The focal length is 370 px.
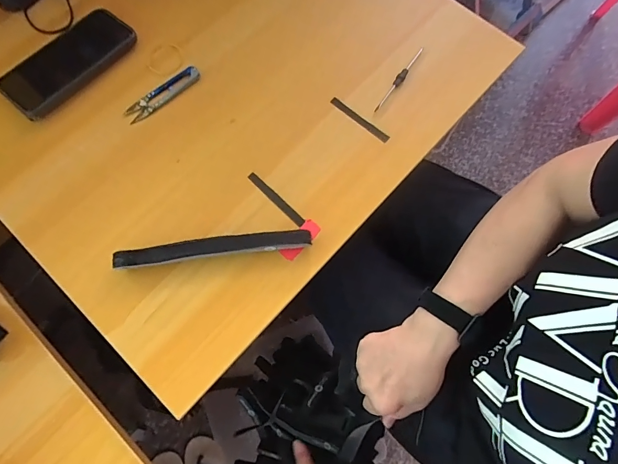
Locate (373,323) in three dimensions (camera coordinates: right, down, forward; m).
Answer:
(0.085, 0.119, 0.479)

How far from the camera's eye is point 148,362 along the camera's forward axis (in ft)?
1.197

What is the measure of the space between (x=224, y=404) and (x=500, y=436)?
0.600 m

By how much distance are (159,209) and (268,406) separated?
1.389ft

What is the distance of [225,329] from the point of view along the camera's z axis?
1.273 feet

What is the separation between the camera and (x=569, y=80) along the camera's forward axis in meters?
1.138

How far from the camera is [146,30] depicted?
47.8 centimetres

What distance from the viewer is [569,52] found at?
3.821ft

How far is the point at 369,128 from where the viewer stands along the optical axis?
44.1 centimetres

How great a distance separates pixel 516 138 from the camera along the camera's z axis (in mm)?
1065

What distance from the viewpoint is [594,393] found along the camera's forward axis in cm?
23.4

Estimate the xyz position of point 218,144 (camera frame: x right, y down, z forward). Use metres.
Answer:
(-0.107, -0.104, 0.434)

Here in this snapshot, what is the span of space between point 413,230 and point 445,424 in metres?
0.229

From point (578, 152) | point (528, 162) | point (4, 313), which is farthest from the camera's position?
point (528, 162)

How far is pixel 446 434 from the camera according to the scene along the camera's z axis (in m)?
0.417

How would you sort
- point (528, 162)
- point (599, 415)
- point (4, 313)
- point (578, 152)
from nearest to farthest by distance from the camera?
1. point (599, 415)
2. point (578, 152)
3. point (4, 313)
4. point (528, 162)

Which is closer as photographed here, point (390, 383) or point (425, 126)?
point (390, 383)

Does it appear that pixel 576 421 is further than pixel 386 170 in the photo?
No

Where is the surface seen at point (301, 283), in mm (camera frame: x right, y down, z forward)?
(-9, 55, 393)

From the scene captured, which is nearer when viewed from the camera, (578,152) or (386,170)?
(578,152)

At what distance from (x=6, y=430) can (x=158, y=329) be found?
19.8 centimetres

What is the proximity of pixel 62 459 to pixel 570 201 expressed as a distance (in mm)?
561

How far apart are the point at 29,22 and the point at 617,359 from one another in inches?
27.69
